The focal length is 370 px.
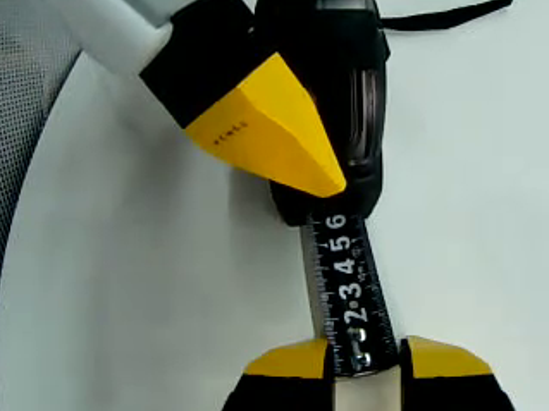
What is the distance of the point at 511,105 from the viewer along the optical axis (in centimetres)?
17.0

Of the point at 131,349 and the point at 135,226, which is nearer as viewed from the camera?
the point at 131,349

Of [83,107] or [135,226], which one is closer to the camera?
[135,226]

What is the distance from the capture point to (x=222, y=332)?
0.141 m

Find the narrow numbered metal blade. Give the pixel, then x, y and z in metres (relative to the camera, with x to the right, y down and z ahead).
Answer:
[343, 284], at (0.025, 0.030, 0.131)

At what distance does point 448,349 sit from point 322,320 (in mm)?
47

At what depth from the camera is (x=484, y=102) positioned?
0.175 metres

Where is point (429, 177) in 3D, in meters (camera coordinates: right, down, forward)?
(0.072, -0.012, 0.158)

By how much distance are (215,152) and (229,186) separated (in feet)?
0.251

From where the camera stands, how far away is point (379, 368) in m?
0.113

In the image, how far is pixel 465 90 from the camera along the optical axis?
181 mm

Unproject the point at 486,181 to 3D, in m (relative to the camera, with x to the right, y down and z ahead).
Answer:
(0.100, -0.010, 0.152)

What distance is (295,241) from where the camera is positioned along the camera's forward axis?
0.155 meters

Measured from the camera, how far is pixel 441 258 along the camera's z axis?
0.457 feet

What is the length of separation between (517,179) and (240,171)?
138 millimetres

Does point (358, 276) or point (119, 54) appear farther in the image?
point (358, 276)

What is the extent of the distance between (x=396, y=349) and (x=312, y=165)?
0.231ft

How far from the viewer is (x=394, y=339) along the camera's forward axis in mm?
117
